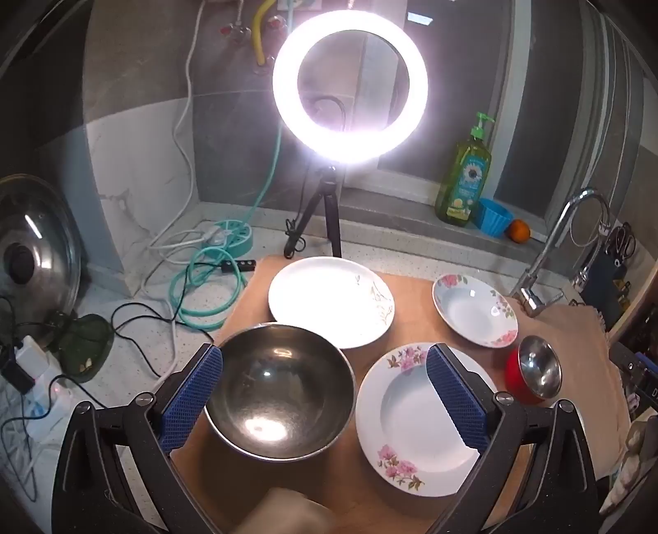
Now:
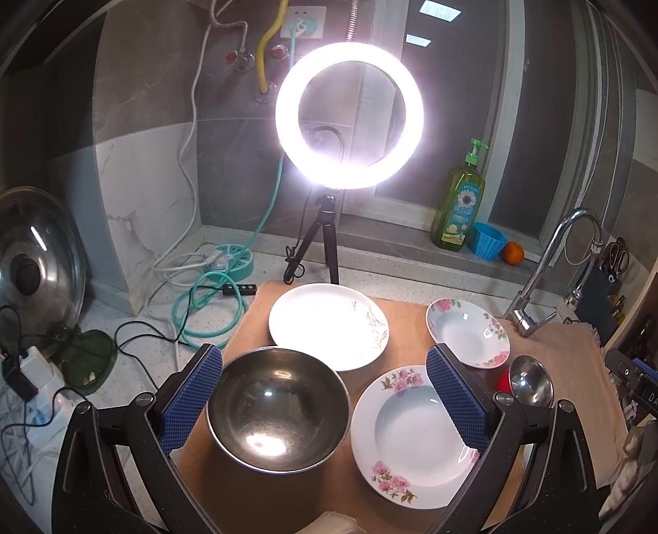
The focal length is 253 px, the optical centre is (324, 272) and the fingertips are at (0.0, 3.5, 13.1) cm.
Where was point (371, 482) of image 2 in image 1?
[378, 468]
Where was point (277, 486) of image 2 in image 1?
[279, 473]
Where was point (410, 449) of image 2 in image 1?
[418, 431]
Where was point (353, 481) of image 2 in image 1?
[359, 466]
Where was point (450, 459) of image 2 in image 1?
[457, 444]
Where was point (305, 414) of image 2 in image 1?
[307, 395]
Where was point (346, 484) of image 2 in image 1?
[351, 469]
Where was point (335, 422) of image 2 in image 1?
[339, 403]
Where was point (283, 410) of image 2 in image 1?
[284, 391]
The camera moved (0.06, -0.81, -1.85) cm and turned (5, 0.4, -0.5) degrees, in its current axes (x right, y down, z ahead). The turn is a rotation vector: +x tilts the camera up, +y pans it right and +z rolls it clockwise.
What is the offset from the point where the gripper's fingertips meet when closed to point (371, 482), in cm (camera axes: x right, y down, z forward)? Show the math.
In image 1: (378, 468)
Lens distortion: too large to triangulate
Estimated depth ~ 18.8 cm
Right of the camera ~ 4.8 cm
Down from the camera ~ 21.4 cm
From the fingertips = (right, down, depth) - fingertips = (4.8, 21.4, 18.8) - (0.0, 3.5, 13.1) = (4.8, 17.9, 5.7) cm
Between the fingers? no
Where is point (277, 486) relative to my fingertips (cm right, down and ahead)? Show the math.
In image 1: (279, 473)
Lens distortion: too large to triangulate
Estimated depth ~ 19.5 cm
Right of the camera ~ -5.0 cm
Down from the camera ~ 22.8 cm
From the fingertips = (right, down, depth) - fingertips = (-5.0, 22.8, 19.5) - (0.0, 3.5, 13.1) = (-5.0, 19.3, 6.4) cm
Between the fingers? no
